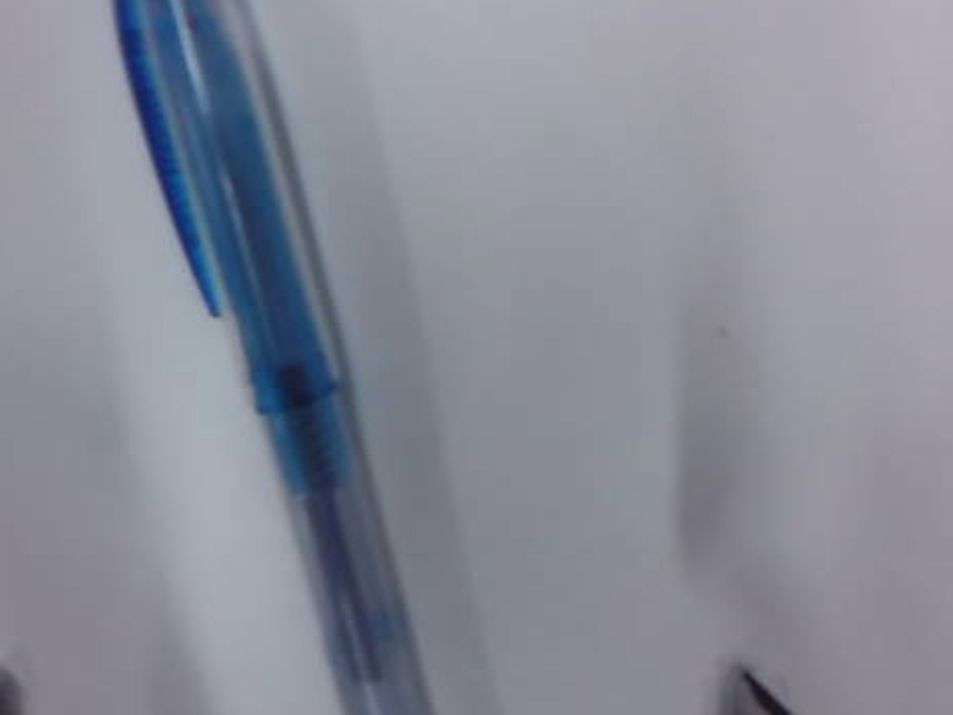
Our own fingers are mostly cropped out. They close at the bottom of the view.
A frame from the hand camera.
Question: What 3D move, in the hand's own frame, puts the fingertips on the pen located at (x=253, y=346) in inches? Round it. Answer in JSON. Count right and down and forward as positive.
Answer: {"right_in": -1, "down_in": 0, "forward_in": 2}

